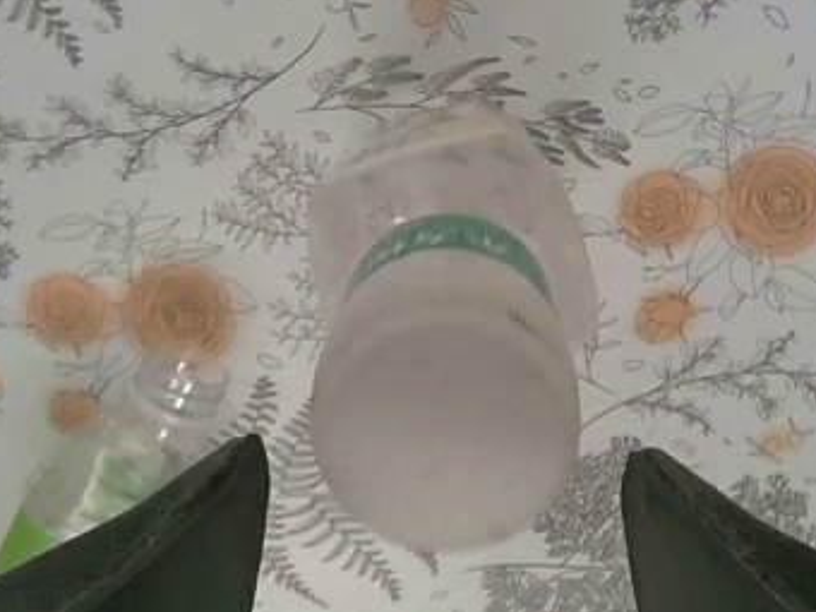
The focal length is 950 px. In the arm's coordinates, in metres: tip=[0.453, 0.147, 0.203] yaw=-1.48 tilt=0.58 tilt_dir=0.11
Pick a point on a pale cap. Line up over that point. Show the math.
Pale cap: at (445, 416)
Spot straight below the gripper: (442, 458)
Offset right in the image ~ 0.001 m
Offset up in the image ~ 0.013 m
Image right, in the arm's axes = (cos(yaw), sin(yaw)) = (cos(-1.48), sin(-1.48)) = (0.091, -0.996)
Image up, in the arm's axes = (-sin(yaw), cos(yaw)) = (0.996, 0.091)
Move = offset right * image right + offset up * image up = 0.001 * (0.091, -0.996) + 0.013 * (0.996, 0.091) = (0.013, 0.000) m
Target = tip + move = (0.453, 0.147) + (0.013, 0.000) = (0.466, 0.147) m
Length of the move = sqrt(0.013**2 + 0.000**2) = 0.013 m
Lined up already (within 0.02 m)? 0.013 < 0.02, so yes
